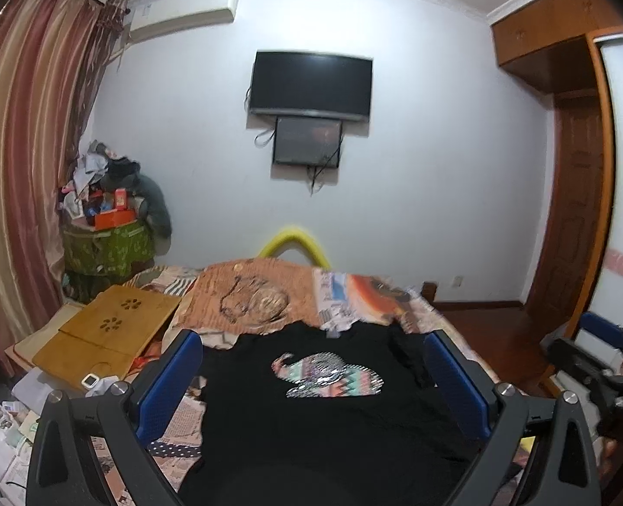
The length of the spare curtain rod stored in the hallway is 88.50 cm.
Can you estimate how far the point at pixel (x=108, y=328) is from point (x=301, y=434)? Reply in plain English.
=> Taking depth into account, point (x=301, y=434) and the point at pixel (x=108, y=328) are 65.5 centimetres apart.
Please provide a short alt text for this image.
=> A robotic gripper faces a black T-shirt laid out on a cluttered bed in a room with pale walls.
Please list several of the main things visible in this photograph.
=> Bed, T-shirt, wall-mounted screen, curtain, door
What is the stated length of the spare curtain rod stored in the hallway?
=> 88.50 cm
checking depth order, the point at pixel (x=108, y=328) or the small black T-shirt at pixel (x=312, y=427) nearer the camera? Reply in plain English.
=> Measured from the camera, the closer of the point at pixel (x=108, y=328) and the small black T-shirt at pixel (x=312, y=427) is the small black T-shirt.
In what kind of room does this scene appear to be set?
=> A bedroom
